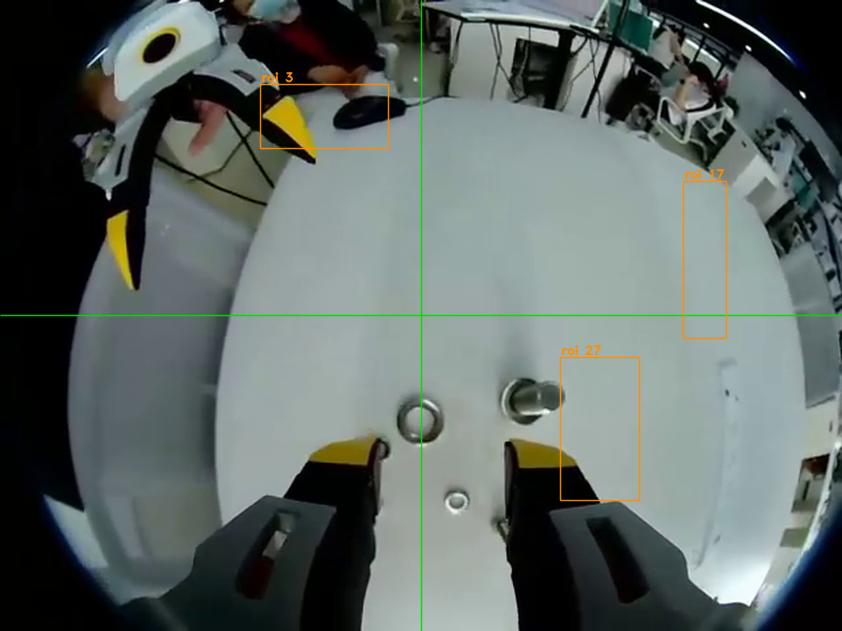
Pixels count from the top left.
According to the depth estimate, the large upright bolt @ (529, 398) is 156 mm from the camera.
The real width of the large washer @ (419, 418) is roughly 36 mm.
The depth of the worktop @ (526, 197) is 273 mm.
